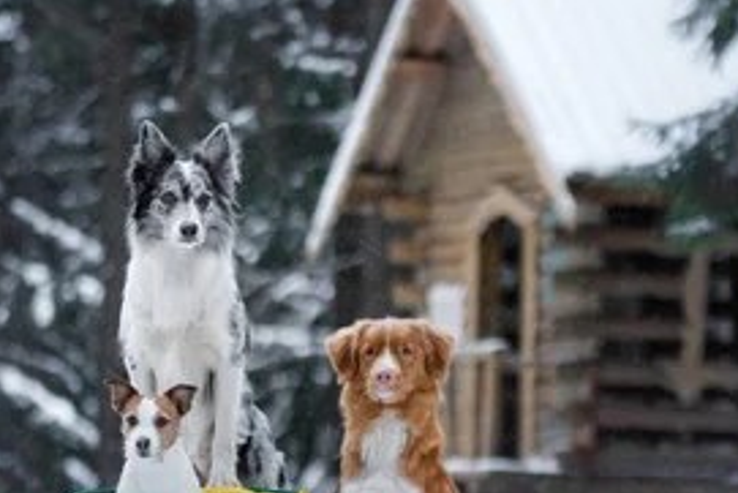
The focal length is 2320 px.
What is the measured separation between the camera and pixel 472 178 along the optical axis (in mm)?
22654

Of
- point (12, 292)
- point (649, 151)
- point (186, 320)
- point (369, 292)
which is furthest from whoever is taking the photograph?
point (12, 292)

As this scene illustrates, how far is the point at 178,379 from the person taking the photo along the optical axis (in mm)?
9425

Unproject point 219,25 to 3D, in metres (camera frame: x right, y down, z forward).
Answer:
(-1.77, -2.60, 27.42)

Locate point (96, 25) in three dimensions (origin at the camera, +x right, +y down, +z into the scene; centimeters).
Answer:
(-316, -256, 2704)

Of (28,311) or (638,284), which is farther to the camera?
(28,311)

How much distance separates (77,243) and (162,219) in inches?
801

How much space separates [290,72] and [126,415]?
18921 mm

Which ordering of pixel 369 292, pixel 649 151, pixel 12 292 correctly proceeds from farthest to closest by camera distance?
pixel 12 292
pixel 369 292
pixel 649 151

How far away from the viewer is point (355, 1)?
1134 inches

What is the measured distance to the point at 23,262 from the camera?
29717 mm

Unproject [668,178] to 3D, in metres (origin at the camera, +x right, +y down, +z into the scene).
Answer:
(2.34, -0.53, 18.11)

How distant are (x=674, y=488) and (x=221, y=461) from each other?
1181 centimetres

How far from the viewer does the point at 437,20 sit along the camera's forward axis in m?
22.5

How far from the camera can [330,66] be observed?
2749 centimetres

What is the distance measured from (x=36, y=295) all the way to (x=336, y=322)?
14.6ft

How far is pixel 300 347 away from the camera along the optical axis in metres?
28.7

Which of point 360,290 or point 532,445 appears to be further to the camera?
point 360,290

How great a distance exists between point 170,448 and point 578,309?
12.2 meters

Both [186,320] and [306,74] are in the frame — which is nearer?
[186,320]

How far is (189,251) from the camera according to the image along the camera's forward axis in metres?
9.40

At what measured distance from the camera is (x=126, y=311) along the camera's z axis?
955 centimetres

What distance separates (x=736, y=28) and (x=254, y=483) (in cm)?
813
